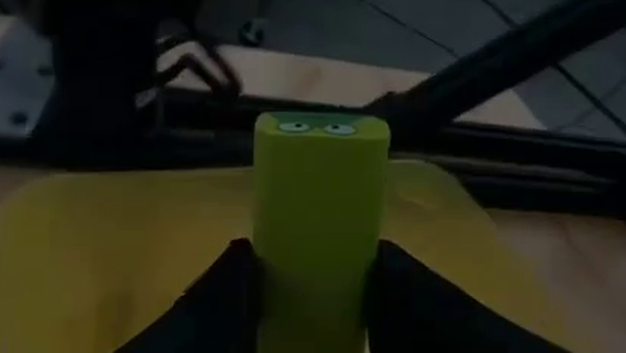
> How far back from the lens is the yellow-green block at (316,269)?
Close to 0.090m.
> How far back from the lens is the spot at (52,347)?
Close to 0.177m.
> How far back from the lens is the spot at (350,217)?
Close to 0.088m.
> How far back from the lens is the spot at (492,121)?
Close to 0.396m.
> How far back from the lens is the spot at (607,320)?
Close to 0.266m.
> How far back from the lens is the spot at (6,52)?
Close to 0.284m.
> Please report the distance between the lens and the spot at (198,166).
About 0.269m from the camera.
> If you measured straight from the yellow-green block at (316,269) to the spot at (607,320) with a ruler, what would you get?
Estimated: 0.240m.
